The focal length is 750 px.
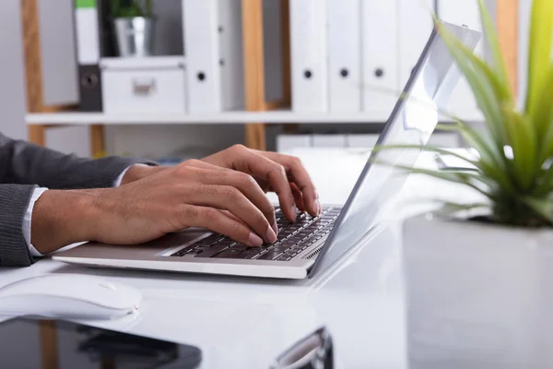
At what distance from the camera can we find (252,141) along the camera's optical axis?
7.97 ft

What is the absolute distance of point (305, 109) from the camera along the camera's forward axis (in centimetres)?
229

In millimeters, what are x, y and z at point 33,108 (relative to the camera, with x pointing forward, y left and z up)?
(2633, 851, 266)

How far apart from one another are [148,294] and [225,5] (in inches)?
75.6

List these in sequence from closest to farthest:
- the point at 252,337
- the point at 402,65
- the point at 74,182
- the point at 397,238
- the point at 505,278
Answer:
the point at 505,278, the point at 252,337, the point at 397,238, the point at 74,182, the point at 402,65

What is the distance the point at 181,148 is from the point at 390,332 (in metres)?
2.46

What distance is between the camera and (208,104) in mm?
2414

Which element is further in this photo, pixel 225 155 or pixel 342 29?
pixel 342 29

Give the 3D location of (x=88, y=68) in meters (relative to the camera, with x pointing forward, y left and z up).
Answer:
(2.57, 0.64, 0.40)

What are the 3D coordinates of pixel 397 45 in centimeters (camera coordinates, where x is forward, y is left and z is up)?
(217, -35, 40)

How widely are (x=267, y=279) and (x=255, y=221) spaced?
0.08m

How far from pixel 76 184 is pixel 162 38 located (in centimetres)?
171

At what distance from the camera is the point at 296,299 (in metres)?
0.62

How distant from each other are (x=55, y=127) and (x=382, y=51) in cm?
130

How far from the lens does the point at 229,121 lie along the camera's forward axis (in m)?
2.39

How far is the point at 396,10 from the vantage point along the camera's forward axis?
2146 mm

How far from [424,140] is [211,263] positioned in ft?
0.91

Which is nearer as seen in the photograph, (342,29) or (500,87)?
(500,87)

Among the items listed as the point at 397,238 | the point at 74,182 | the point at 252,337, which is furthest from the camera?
the point at 74,182

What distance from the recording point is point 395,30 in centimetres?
216

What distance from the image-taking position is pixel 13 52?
10.4 ft

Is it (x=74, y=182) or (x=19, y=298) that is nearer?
(x=19, y=298)

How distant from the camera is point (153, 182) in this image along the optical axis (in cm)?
79
